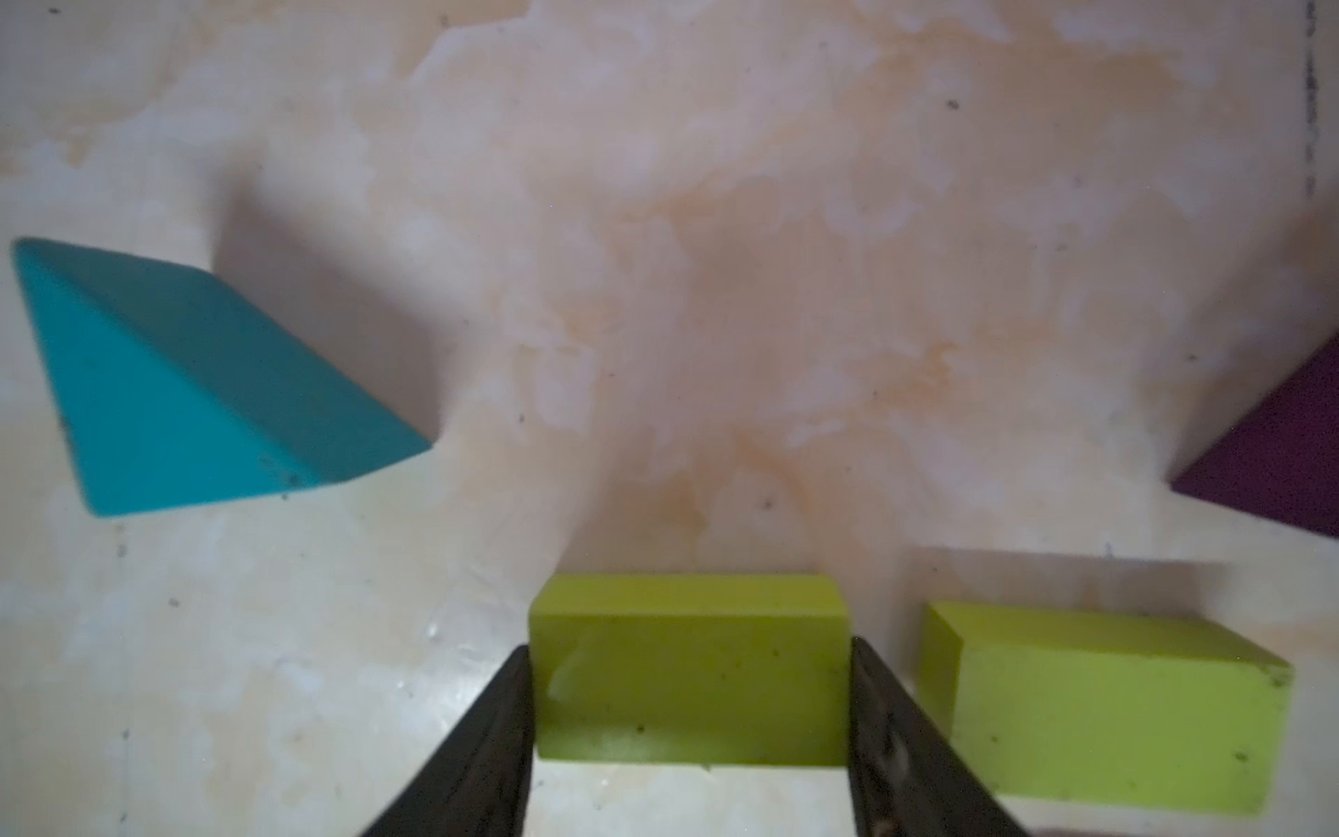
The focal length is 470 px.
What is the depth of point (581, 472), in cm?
10.0
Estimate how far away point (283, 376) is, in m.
0.083
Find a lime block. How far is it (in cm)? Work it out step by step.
Pixel: (689, 674)
Edges: (533, 670), (848, 671)
Apparent size = sqrt((848 - 533)^2 + (671 - 670)^2) = 315 px
Real size: about 5.9 cm
Distance from the camera = focal length * real size / apparent size = 470 * 5.9 / 315 = 8.8 cm
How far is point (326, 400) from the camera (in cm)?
8.6
